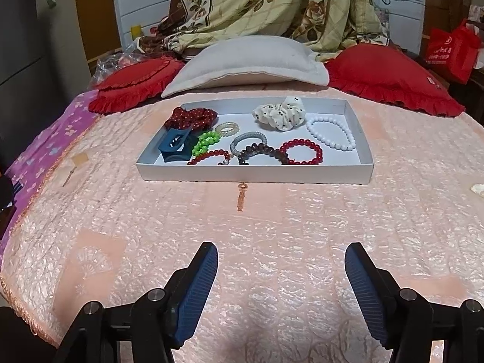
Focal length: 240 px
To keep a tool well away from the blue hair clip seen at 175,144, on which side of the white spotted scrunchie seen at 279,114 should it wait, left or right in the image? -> right
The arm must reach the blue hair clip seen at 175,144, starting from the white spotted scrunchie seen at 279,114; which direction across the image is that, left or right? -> left
